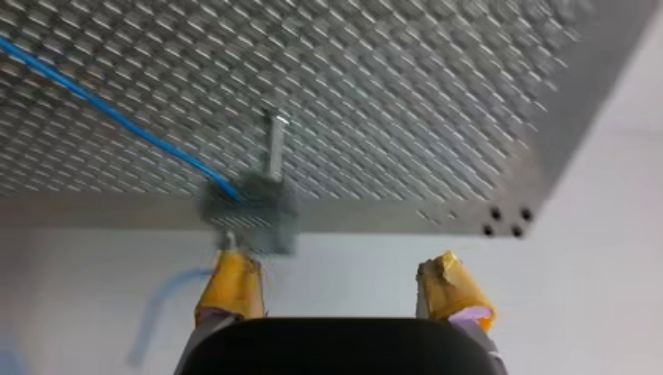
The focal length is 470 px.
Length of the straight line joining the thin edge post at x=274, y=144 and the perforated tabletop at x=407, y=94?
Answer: Around 11.1 cm, point to point.
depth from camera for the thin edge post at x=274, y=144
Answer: Roughly 37.8 cm.
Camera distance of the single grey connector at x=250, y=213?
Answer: Its depth is about 26.6 cm.
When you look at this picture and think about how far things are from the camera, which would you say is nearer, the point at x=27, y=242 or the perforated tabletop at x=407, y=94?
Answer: The perforated tabletop at x=407, y=94.
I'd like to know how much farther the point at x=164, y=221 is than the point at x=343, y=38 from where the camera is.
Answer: Roughly 16.9 cm farther from the camera.
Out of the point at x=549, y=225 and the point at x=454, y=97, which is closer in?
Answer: The point at x=454, y=97, by the look of it.
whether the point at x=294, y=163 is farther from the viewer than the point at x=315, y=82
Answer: yes
